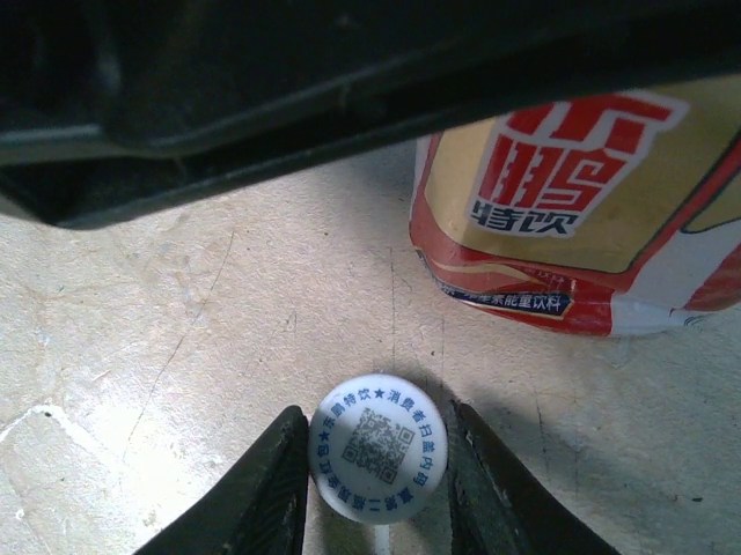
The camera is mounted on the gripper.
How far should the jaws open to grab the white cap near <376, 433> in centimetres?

2.7

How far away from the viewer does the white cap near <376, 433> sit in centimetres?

9.0

